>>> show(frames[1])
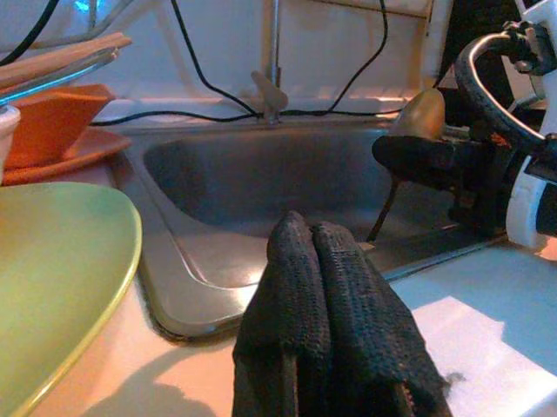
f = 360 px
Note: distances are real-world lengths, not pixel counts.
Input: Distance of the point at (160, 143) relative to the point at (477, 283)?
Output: 37.3 cm
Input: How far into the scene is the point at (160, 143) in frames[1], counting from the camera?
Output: 43.7 cm
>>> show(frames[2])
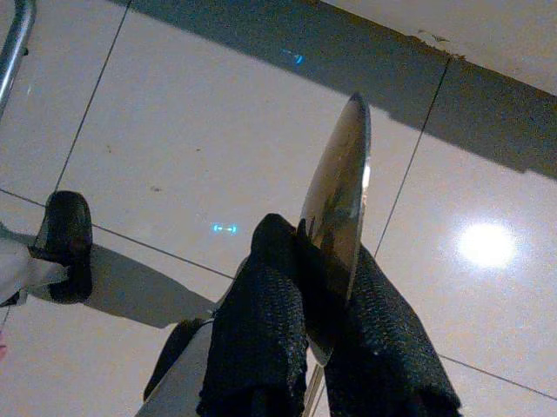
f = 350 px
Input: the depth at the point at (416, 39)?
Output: 60.5 cm
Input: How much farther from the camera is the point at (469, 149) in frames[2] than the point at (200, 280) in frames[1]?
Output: 44.8 cm
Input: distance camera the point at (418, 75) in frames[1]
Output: 72.7 cm
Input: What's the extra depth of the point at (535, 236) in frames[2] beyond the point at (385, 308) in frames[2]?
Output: 55.1 cm
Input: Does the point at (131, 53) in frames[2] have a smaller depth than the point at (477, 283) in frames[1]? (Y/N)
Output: N
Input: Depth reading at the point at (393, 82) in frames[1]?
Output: 70.9 cm
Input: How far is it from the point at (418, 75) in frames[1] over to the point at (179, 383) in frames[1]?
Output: 76.0 cm
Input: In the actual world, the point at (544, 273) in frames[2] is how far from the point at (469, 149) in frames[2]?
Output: 26.0 cm
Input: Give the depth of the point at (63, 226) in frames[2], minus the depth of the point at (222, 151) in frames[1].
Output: 9.5 cm
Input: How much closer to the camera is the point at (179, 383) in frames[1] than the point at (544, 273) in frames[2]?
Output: 48.9 cm
